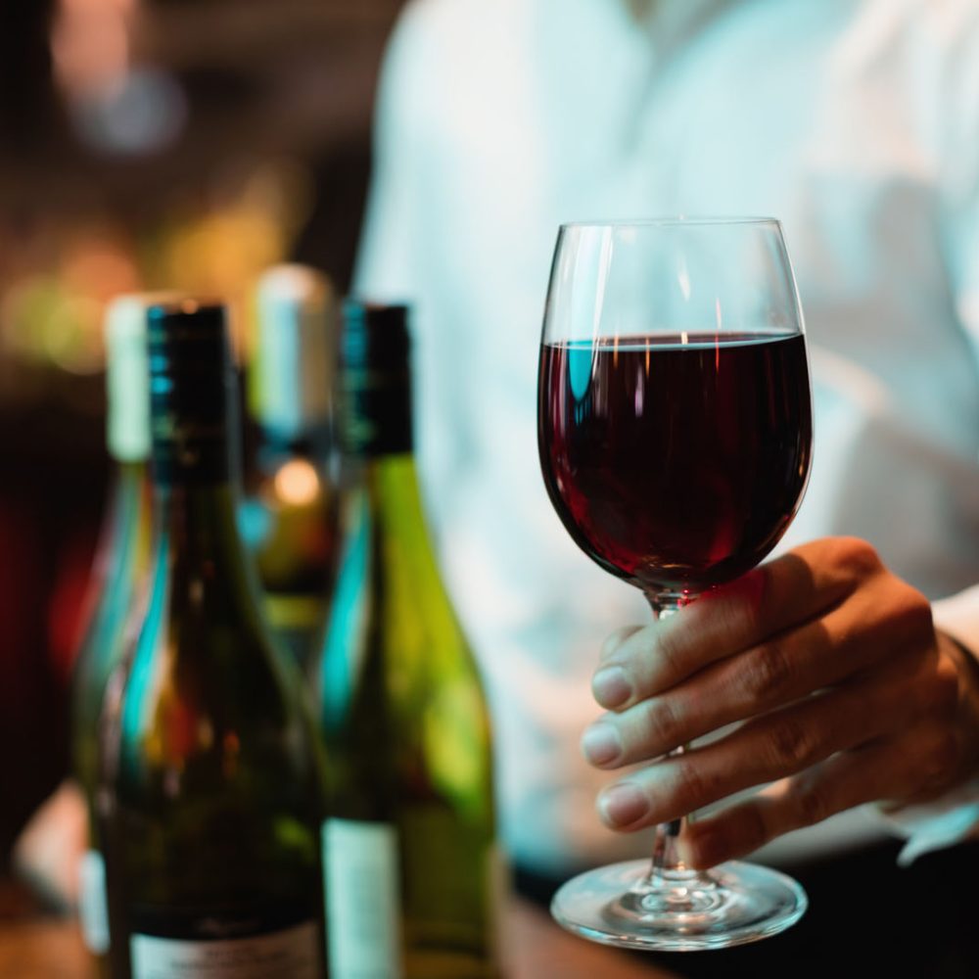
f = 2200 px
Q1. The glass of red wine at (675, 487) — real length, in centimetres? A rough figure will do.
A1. 19 centimetres.

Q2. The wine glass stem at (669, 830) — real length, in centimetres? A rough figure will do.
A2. 8 centimetres.

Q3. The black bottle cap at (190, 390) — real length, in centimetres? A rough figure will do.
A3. 6 centimetres.

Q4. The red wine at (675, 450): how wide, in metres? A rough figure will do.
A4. 0.07 metres.

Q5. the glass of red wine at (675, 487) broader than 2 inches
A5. Yes.

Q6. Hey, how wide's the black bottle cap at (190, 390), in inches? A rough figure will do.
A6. 1 inch.

